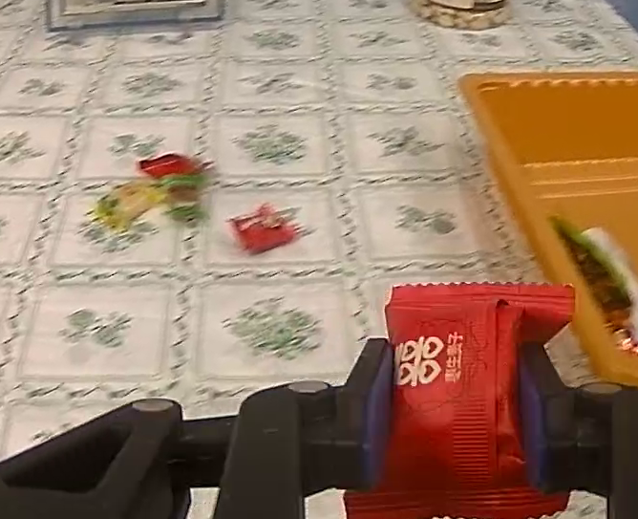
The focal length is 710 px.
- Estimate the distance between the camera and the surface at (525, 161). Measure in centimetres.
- Estimated at 50cm.
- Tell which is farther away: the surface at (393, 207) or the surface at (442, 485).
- My answer is the surface at (393, 207).
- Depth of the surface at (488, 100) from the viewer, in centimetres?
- The depth is 48cm.
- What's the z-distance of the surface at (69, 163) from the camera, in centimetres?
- Around 50cm.
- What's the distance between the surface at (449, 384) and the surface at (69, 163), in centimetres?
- Around 43cm.
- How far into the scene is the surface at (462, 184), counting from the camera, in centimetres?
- Close to 49cm.
